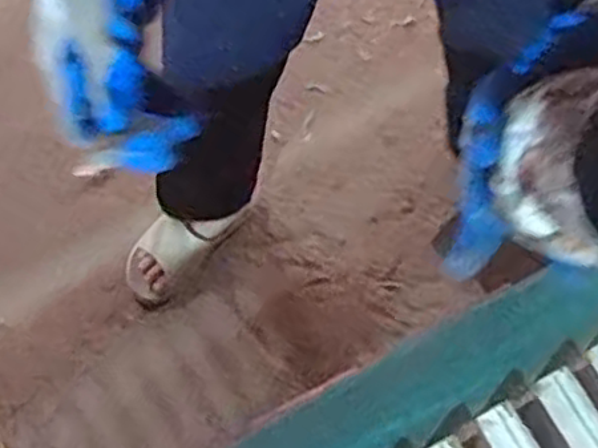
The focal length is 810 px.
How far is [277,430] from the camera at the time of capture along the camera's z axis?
0.471 metres

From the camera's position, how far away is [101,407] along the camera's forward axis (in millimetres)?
1125

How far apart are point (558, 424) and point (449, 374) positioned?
6.9 centimetres

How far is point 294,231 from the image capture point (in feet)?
4.151

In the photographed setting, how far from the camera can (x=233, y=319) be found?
1201 millimetres

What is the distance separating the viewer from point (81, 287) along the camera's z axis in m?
1.189

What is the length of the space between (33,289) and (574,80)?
3.203ft

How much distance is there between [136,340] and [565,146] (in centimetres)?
90.9

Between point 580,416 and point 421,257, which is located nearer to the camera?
point 580,416

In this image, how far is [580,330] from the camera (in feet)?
1.671

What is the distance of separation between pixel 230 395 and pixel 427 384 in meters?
0.703

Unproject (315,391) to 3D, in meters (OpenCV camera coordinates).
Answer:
(0.021, 0.236, 1.149)

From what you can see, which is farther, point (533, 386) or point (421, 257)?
point (421, 257)

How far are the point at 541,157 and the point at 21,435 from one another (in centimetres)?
95.2

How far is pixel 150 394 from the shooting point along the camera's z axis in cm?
112.9

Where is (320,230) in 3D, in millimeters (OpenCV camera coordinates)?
(31, 11, 1269)

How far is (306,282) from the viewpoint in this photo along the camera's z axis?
48.73 inches

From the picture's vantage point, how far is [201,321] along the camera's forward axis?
1190mm

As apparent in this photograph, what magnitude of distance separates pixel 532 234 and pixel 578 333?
0.149 m

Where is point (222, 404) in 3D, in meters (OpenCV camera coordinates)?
(-0.110, 0.256, 1.144)
